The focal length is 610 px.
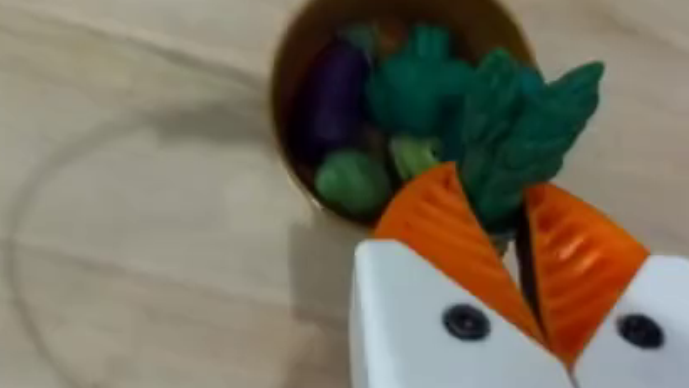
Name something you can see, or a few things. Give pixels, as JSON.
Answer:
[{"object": "vegetable", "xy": [518, 131]}]

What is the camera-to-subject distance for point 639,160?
1.416 ft

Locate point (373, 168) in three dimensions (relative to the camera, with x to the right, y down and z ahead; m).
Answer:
(0.016, -0.014, 0.331)

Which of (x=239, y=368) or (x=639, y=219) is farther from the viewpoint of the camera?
(x=639, y=219)

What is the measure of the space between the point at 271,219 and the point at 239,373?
0.326 ft

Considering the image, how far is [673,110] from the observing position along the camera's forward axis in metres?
0.44

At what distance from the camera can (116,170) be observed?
39.0 cm

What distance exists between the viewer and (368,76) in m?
0.38

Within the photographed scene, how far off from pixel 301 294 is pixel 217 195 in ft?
0.28

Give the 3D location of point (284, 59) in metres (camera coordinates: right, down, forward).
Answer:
(-0.032, -0.072, 0.328)

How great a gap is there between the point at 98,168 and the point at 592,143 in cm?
33.3

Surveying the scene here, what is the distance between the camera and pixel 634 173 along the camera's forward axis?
430 mm

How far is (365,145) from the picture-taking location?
0.39 m

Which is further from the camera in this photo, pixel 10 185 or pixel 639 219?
pixel 639 219

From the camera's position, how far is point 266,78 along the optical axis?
40.8 centimetres

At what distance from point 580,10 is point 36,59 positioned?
37.2 cm

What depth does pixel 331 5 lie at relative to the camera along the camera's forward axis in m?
0.34
